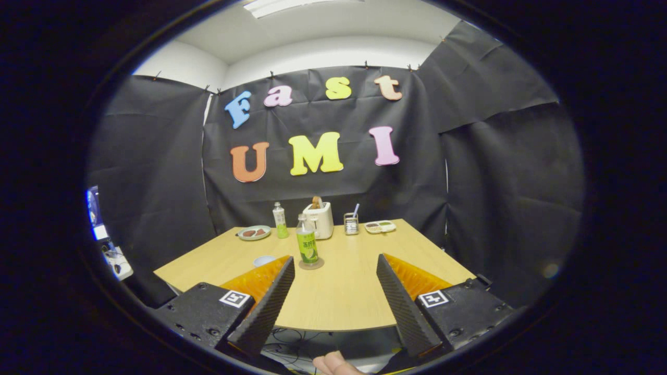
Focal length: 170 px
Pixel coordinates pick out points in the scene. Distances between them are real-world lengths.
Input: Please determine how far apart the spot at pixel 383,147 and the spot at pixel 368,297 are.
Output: Looks like 97.9 centimetres.
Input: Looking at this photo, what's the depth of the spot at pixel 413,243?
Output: Looks like 61.7 centimetres.
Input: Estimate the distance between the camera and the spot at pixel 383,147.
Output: Its depth is about 104.8 centimetres.
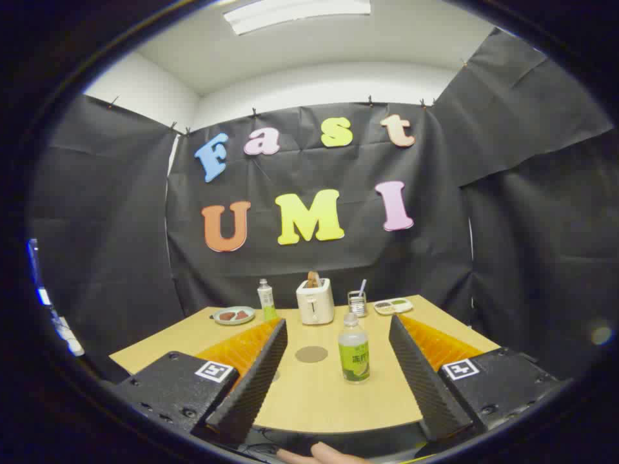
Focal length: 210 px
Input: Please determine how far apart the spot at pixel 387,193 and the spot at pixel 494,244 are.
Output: Looks like 66.8 centimetres.
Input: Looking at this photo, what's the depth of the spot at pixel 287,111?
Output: Looks like 118.2 centimetres.
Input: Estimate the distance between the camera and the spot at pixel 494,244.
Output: Its depth is about 73.2 centimetres.
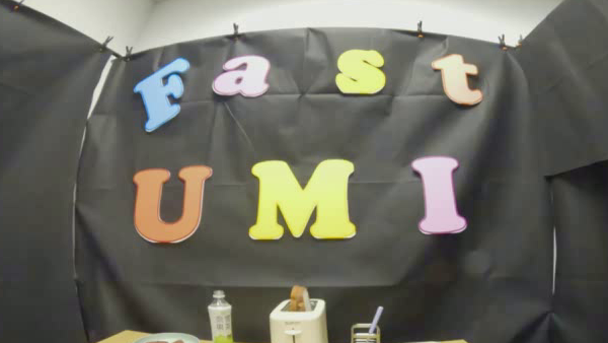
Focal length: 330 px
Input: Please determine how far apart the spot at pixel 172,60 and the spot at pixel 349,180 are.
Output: Looks like 105.6 centimetres.
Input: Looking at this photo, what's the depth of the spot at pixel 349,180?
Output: Looks like 109.1 centimetres.
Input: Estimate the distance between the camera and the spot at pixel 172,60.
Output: Its depth is about 136.9 centimetres.
